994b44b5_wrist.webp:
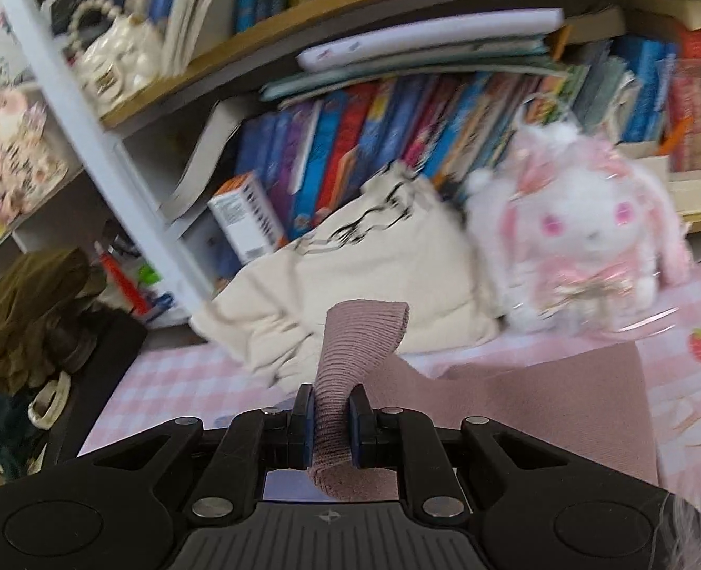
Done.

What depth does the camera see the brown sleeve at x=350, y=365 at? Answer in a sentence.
The brown sleeve at x=350, y=365 lies at roughly 144 mm from the camera.
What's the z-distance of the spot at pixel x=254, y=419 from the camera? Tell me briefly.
The spot at pixel x=254, y=419 sits 89 mm from the camera.
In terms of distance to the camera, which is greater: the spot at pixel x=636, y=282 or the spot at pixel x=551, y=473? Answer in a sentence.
Of the spot at pixel x=636, y=282 and the spot at pixel x=551, y=473, the one with the larger depth is the spot at pixel x=636, y=282.
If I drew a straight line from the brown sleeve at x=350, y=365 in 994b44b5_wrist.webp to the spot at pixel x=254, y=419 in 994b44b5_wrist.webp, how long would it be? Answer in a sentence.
Taking depth into account, the brown sleeve at x=350, y=365 in 994b44b5_wrist.webp and the spot at pixel x=254, y=419 in 994b44b5_wrist.webp are 60 mm apart.
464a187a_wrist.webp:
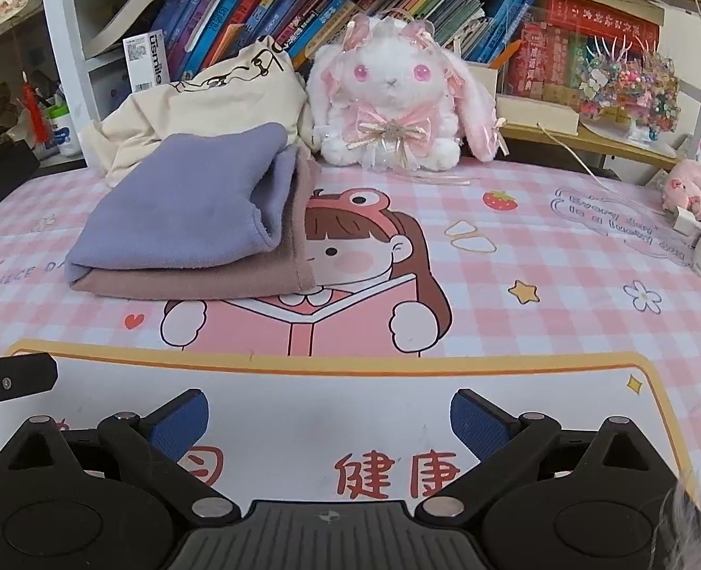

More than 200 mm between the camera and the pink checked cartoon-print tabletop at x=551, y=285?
yes
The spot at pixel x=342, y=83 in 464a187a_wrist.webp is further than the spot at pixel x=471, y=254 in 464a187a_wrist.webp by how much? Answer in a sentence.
Relative to the spot at pixel x=471, y=254 in 464a187a_wrist.webp, the spot at pixel x=342, y=83 in 464a187a_wrist.webp is further back by 60 mm.
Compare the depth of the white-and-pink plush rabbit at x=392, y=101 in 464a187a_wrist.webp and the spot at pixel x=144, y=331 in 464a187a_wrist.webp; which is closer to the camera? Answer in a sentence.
Between the white-and-pink plush rabbit at x=392, y=101 in 464a187a_wrist.webp and the spot at pixel x=144, y=331 in 464a187a_wrist.webp, the one closer to the camera is the spot at pixel x=144, y=331 in 464a187a_wrist.webp.
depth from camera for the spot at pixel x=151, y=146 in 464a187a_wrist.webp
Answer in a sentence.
The camera depth at the spot at pixel x=151, y=146 in 464a187a_wrist.webp is 436 mm.
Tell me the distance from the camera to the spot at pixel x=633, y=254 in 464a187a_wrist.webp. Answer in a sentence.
Judging by eye, the spot at pixel x=633, y=254 in 464a187a_wrist.webp is 322 mm from the camera.
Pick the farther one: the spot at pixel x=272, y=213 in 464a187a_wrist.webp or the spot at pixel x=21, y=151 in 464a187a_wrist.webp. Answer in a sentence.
Between the spot at pixel x=21, y=151 in 464a187a_wrist.webp and the spot at pixel x=272, y=213 in 464a187a_wrist.webp, the one that lies farther from the camera is the spot at pixel x=21, y=151 in 464a187a_wrist.webp.
